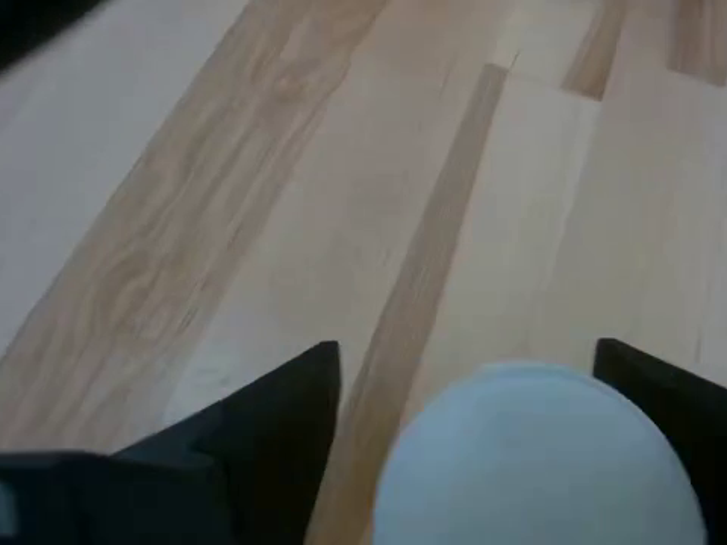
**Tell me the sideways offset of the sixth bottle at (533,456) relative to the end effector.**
0.5 centimeters to the right

